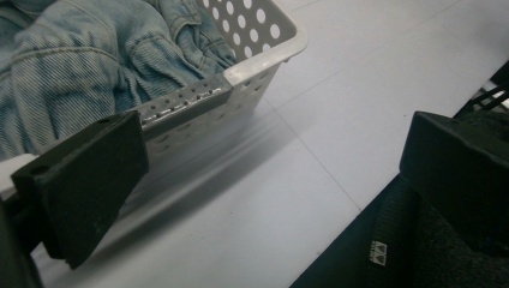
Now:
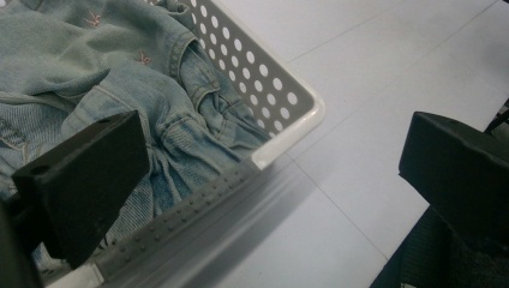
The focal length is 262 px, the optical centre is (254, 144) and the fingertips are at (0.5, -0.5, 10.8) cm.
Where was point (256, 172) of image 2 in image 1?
[227, 85]
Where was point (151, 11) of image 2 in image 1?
out of view
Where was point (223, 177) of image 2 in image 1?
[191, 87]
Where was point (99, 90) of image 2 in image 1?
[64, 2]
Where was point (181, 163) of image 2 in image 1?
[150, 82]
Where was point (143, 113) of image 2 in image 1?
[111, 26]
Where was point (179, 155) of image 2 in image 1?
[148, 73]
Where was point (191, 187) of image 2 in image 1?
[156, 98]
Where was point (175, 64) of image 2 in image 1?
out of view
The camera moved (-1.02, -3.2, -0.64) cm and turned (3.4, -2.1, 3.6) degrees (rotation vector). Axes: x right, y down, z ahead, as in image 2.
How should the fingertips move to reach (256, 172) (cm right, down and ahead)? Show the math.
Same point in image 1: (227, 85)
Lens distortion: small
With the camera's turn undone = (227, 85) rotated by (-3.4, 2.1, -3.6) degrees = (234, 103)
Parallax in y = 103 - 172 = -69 px
Pixels from centre = 103 - 144 = -41 px
Depth = (focal length · move down - pixels from centre · move ahead) / parallax = (262 · (-3.2) - (-41) · (-0.64)) / (-69) = (-838.4 - 26.24) / (-69) = -864.64 / (-69) = 12.5 cm
Right of the camera = (x - centre x) · depth / focal length = (256 - 254) · 12.5 / 262 = 0.1 cm
Down from the camera = (y - centre y) · depth / focal length = (172 - 144) · 12.5 / 262 = 1.3 cm
From the fingertips = (right, down, depth) - fingertips = (0.1, 1.3, 12.5) - (0.5, -0.5, 10.8) = (-0.4, 1.8, 1.7) cm
Between the fingers? no
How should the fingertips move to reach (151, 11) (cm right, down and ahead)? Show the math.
Same point in image 1: out of view, so can't triangulate
Estimated depth ≈ 20.9 cm
Right of the camera = (x - centre x) · depth / focal length = (151 - 254) · 20.9 / 262 = -8.2 cm
Down from the camera = (y - centre y) · depth / focal length = (11 - 144) · 20.9 / 262 = -10.6 cm
From the fingertips = (right, down, depth) - fingertips = (-8.2, -10.6, 20.9) - (0.5, -0.5, 10.8) = (-8.7, -10.1, 10.1) cm
Between the fingers? no
